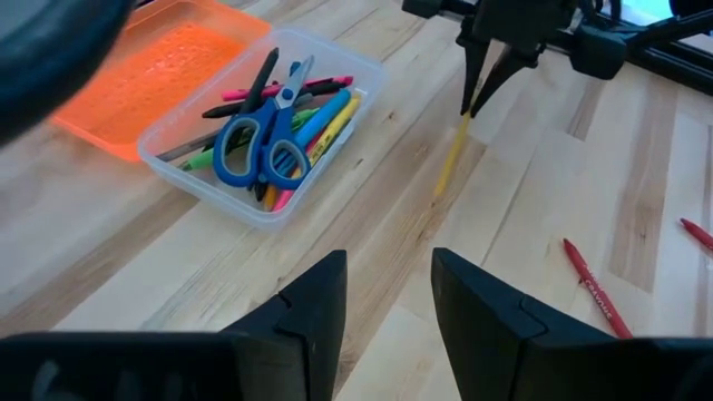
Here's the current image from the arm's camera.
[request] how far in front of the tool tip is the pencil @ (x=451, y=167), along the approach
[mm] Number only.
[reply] 247
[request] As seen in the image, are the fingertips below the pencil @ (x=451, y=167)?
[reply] yes
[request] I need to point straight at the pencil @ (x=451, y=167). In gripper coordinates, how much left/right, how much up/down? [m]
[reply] right by 0.079, then down by 0.031
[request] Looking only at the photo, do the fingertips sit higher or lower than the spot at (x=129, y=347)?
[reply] higher
